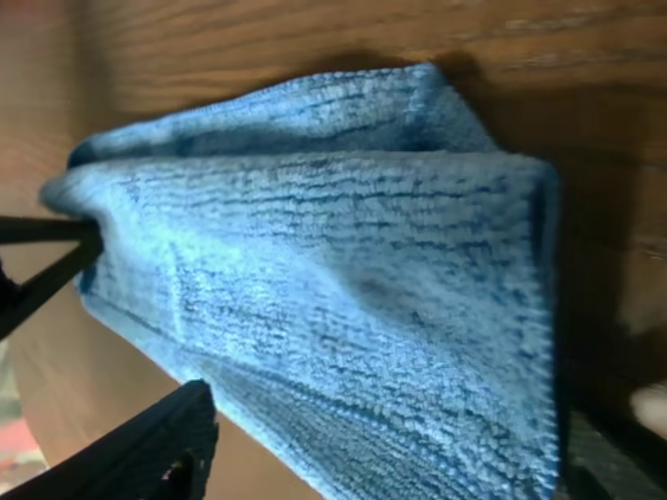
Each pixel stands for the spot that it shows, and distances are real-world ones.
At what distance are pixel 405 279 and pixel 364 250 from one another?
1.1 centimetres

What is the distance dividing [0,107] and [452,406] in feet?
1.711

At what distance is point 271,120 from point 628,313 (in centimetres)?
10.6

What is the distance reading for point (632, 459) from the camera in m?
0.060

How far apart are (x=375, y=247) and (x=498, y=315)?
0.029 meters

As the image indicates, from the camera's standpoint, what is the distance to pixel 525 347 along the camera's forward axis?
3.12 inches

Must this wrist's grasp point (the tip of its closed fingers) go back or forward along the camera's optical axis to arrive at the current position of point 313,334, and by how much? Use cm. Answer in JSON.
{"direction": "forward", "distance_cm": 3.3}

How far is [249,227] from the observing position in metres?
0.130

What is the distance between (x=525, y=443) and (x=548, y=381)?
0.016 m

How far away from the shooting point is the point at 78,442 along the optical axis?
1.665 ft

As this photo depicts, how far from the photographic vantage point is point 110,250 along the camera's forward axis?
0.853 feet

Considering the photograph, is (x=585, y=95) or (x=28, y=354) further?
(x=28, y=354)

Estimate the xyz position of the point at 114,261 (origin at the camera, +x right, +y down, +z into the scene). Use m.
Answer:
(-0.118, 0.006, 0.255)

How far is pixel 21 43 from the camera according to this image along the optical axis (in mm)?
352

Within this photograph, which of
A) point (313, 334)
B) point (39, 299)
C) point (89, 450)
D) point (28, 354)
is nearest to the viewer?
point (89, 450)

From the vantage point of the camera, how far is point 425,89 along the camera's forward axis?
0.094 metres

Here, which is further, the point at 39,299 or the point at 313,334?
the point at 39,299

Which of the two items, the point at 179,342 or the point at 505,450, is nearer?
the point at 505,450

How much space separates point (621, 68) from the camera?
0.233 feet

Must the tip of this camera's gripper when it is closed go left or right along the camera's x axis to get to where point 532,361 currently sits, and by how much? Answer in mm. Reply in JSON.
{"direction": "right", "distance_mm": 28}

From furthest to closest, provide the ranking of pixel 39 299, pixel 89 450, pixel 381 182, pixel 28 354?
pixel 28 354
pixel 39 299
pixel 381 182
pixel 89 450

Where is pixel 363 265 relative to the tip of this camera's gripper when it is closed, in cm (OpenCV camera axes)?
(-0.2, -3.1, 0.7)

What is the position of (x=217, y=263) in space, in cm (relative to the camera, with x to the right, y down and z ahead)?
(-3.9, 0.5, 15.8)

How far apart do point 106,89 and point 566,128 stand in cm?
23.9

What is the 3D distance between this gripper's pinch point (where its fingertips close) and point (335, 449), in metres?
0.037

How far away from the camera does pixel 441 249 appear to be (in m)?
0.084

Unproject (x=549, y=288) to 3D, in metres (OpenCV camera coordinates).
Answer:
(0.037, 0.007, 0.075)
